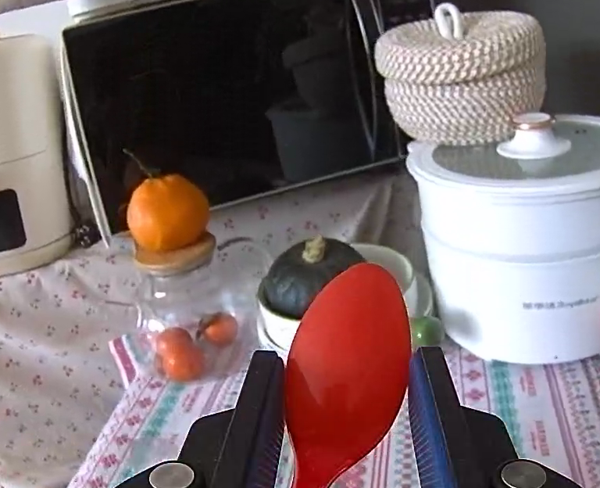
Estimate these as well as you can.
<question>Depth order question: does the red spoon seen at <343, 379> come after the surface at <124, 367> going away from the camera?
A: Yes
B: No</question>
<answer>B</answer>
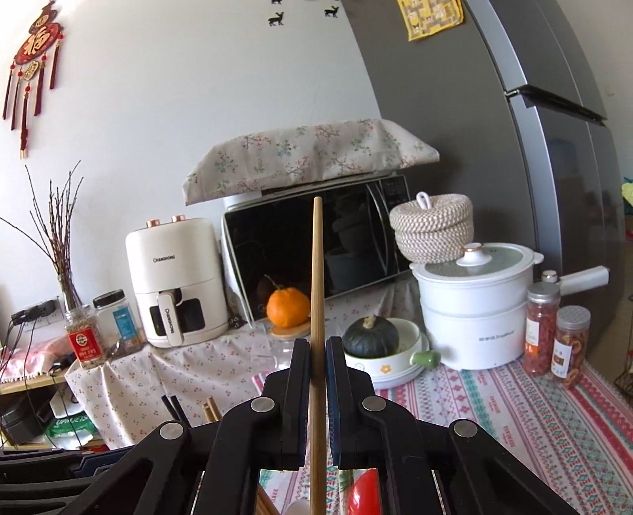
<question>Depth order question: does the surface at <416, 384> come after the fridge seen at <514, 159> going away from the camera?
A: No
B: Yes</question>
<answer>A</answer>
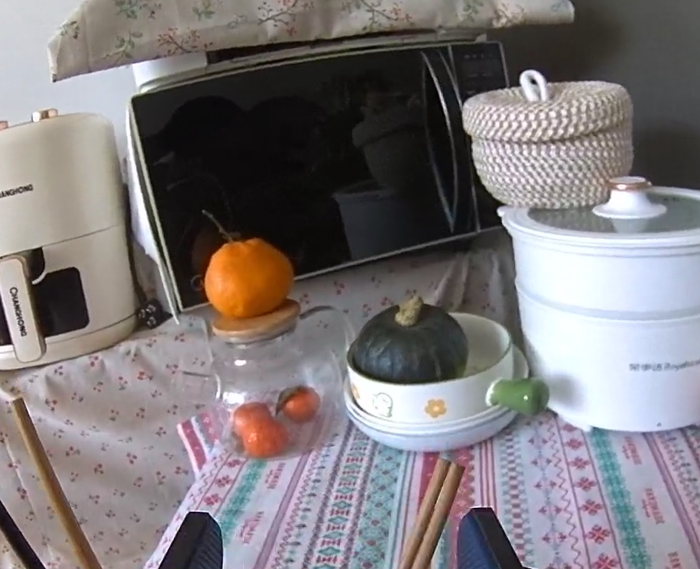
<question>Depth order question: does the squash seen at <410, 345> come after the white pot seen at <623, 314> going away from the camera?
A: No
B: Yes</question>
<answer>B</answer>
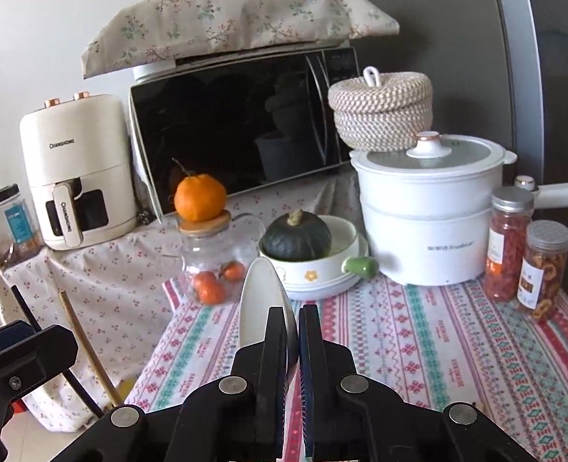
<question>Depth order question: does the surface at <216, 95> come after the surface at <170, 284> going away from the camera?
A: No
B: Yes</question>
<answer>A</answer>
